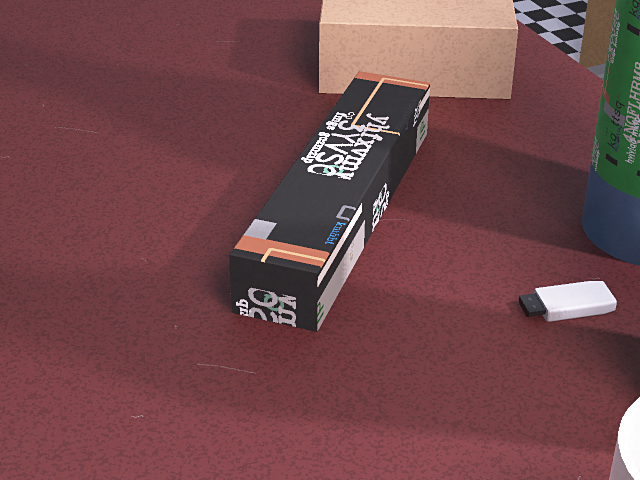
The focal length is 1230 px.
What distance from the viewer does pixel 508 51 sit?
0.773 metres

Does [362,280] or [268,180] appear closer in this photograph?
[362,280]

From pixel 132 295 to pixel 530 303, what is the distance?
198mm

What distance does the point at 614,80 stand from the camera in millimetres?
610

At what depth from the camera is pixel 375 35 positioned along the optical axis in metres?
0.772

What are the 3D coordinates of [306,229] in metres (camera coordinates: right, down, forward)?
(-0.007, -0.005, 0.604)

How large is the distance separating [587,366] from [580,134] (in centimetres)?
22.1

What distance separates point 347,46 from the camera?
30.59 inches

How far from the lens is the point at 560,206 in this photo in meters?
0.690

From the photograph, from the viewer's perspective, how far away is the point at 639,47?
58.7 cm

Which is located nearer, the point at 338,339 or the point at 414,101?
the point at 338,339

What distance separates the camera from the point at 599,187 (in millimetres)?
643

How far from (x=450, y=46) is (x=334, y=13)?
76 mm

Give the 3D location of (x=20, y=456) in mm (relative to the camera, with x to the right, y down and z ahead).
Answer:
(-128, 92, 526)

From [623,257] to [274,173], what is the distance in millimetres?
204

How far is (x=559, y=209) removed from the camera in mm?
688

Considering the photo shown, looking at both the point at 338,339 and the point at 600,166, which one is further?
the point at 600,166
